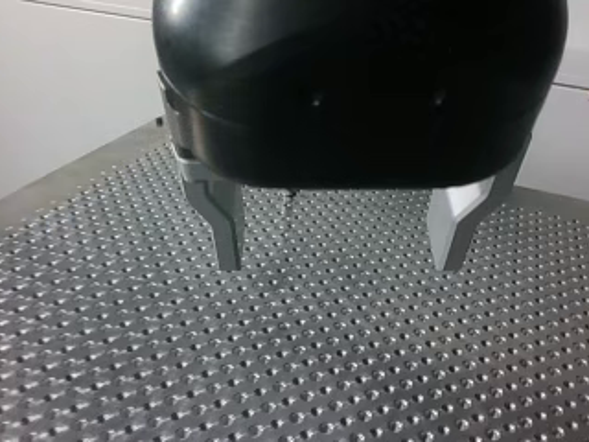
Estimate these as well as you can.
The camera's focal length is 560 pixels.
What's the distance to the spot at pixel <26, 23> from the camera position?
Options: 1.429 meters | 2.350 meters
1.429 meters
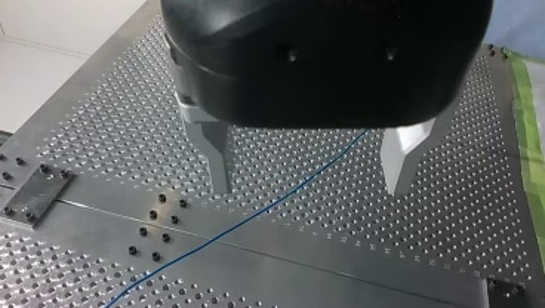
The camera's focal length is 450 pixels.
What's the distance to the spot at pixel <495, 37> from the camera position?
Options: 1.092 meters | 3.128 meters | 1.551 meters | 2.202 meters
1.092 meters
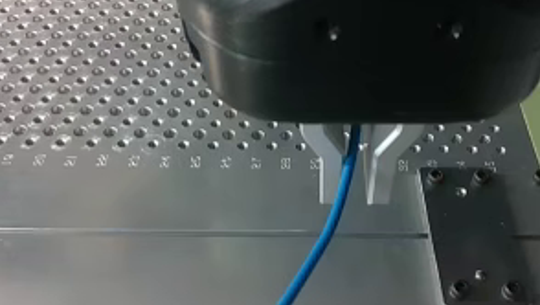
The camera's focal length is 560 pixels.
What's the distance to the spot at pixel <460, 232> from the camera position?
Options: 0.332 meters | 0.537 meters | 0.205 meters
0.332 meters
